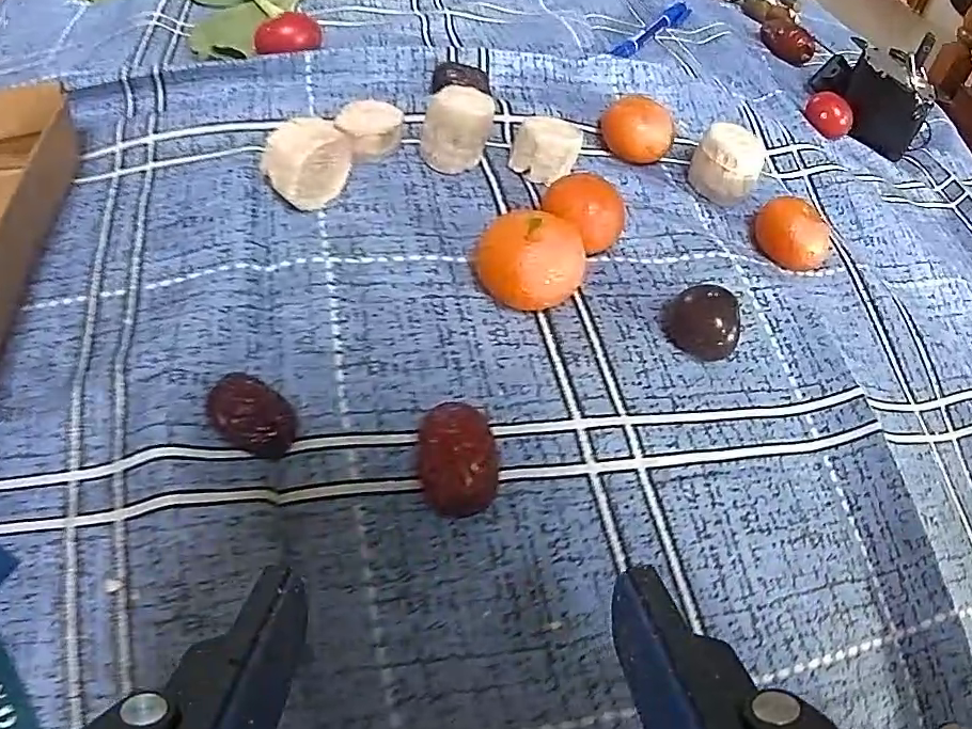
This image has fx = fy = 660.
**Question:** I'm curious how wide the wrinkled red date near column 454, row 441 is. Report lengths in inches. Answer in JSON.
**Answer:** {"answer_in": 0.8}

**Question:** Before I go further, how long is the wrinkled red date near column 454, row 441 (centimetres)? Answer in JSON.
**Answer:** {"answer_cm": 3.1}

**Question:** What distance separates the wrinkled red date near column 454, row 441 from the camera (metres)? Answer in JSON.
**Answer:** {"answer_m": 0.172}

